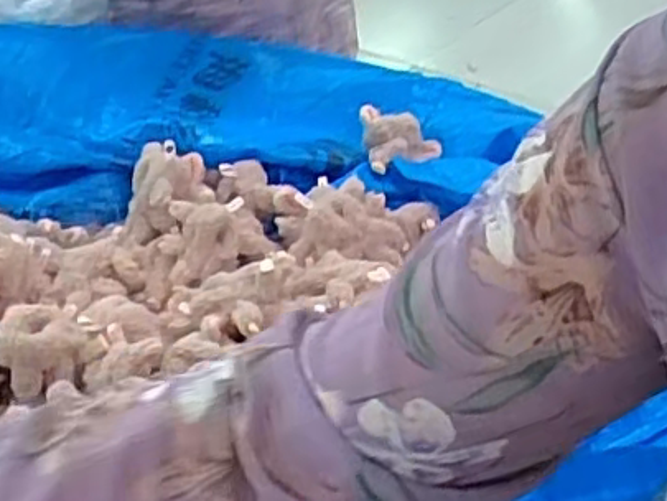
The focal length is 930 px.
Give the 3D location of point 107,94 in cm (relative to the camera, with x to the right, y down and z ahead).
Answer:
(-31.9, -22.0, 132.1)

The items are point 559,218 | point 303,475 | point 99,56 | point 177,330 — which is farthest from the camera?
point 99,56

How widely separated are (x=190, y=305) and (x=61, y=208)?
307 mm

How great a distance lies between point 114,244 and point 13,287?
164 millimetres

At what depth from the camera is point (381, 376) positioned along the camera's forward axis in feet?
1.107

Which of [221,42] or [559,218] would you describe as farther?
[221,42]

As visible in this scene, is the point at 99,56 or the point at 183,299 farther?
the point at 99,56

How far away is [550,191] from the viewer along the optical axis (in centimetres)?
30.6

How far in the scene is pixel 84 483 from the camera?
14.02 inches

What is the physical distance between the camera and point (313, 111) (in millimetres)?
1382

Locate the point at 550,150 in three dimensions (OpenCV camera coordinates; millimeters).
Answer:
(73, -33, 313)

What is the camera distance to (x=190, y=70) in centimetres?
137.8

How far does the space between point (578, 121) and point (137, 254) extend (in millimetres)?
951

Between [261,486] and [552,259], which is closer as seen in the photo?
[552,259]

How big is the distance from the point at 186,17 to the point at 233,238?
44.0 centimetres

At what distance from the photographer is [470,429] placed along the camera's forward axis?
0.336m

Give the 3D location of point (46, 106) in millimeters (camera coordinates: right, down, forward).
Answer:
(-395, -199, 1289)

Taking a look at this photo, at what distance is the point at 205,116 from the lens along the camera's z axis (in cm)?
133.2

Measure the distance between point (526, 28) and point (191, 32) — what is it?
77.7cm

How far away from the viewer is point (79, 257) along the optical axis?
46.28 inches

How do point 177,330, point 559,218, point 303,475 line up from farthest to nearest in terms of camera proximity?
point 177,330 > point 303,475 > point 559,218

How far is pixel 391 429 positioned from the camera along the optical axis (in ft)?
1.121

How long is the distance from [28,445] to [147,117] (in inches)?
39.38
